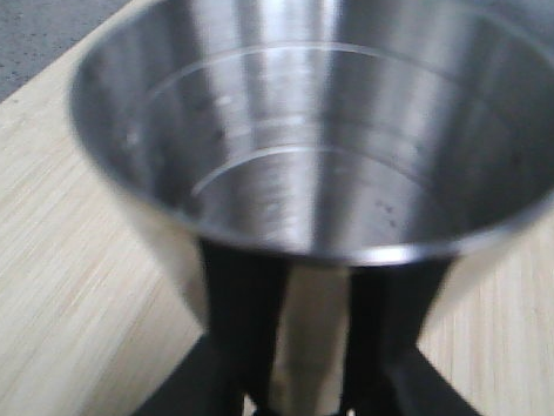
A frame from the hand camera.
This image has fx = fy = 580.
Along the optical axis, point (22, 263) is offset behind point (383, 395) by 4.1in.
Along the optical axis, point (76, 235) is offset behind point (325, 299) by 5.5in.
Along the optical axis, point (18, 215) is offset behind point (406, 7) by 3.9in.
